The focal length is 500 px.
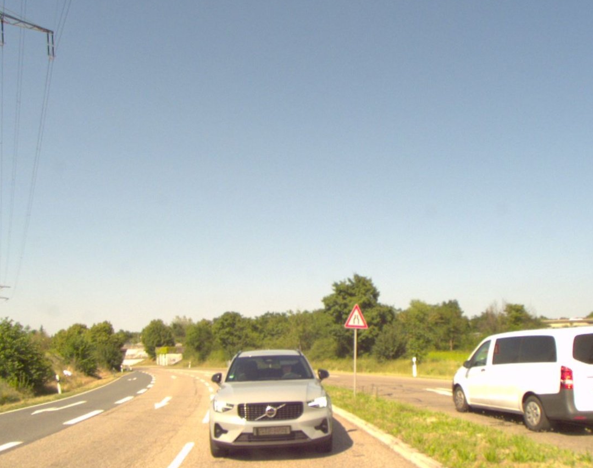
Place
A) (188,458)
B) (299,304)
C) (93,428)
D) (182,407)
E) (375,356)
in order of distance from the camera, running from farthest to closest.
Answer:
(299,304) → (375,356) → (182,407) → (93,428) → (188,458)

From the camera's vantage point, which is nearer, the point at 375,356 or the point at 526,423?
the point at 526,423

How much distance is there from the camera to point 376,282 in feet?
158

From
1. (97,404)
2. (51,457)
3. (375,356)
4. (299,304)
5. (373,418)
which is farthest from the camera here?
(299,304)

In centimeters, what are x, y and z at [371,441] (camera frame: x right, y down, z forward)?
(137, 373, 851)

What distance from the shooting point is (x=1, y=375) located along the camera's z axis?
81.3 feet

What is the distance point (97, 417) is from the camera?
13954 mm

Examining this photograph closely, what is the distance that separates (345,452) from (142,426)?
6.14 meters

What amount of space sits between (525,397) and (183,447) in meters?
6.34

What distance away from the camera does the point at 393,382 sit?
2549cm

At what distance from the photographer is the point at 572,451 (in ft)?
23.7

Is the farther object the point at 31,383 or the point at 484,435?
the point at 31,383

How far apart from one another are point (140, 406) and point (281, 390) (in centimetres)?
1114

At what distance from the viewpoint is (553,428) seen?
799cm

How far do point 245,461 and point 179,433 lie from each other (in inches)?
140

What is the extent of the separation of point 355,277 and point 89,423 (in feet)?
124

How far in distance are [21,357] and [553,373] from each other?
26099mm

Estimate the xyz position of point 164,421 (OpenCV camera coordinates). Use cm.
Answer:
(-351, 485, 1243)

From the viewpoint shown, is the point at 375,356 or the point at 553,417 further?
the point at 375,356

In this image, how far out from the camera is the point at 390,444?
782 centimetres

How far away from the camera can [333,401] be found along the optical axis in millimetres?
14625

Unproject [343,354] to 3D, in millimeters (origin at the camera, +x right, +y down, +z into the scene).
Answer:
(4812, 12226, 50069)

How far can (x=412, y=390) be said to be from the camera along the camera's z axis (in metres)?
19.5
